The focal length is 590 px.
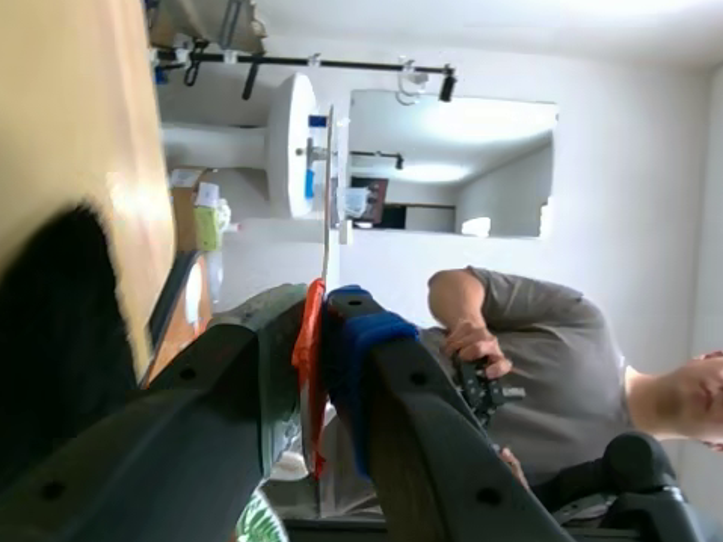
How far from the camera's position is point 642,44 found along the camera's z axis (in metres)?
2.256

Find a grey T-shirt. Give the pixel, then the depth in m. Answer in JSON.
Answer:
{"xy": [563, 369], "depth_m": 0.963}

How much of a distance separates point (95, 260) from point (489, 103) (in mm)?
2459

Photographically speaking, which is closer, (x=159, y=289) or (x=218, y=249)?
(x=159, y=289)

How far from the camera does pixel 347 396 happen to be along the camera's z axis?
0.330 feet

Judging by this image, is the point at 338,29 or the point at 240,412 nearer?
the point at 240,412

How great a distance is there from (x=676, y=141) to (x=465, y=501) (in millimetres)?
2762

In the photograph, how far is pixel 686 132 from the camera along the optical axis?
242.7 centimetres

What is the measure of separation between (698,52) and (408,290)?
1479 millimetres

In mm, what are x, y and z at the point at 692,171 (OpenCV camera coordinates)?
(1387, -419, 2435)

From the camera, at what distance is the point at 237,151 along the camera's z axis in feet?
7.309

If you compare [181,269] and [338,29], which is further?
[338,29]

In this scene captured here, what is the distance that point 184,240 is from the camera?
80.73 inches

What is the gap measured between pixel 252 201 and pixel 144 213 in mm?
1801

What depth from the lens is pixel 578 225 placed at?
2.457 metres

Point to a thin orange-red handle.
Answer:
(310, 385)

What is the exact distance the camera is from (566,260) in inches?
97.09

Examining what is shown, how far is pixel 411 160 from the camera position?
2650 mm

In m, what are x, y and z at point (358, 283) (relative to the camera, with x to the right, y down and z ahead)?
(-0.012, 0.051, 2.483)
